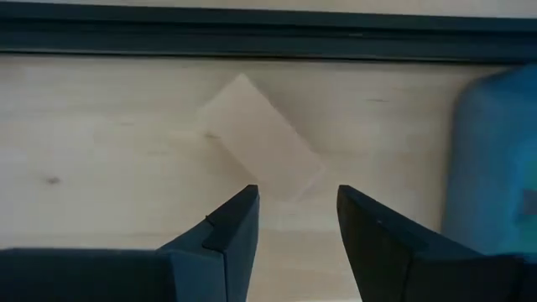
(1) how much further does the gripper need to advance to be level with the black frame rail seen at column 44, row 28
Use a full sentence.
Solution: Only counting the approach direction, the black frame rail seen at column 44, row 28 is forward of the fingertip plane by 2.1 in.
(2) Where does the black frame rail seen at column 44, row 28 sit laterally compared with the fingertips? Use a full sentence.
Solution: The sideways correction needed to align the end effector with the black frame rail seen at column 44, row 28 is 5.0 in left.
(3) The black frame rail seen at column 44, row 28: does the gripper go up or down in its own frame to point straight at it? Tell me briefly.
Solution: Move the gripper up.
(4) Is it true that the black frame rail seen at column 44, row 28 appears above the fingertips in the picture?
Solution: Yes.
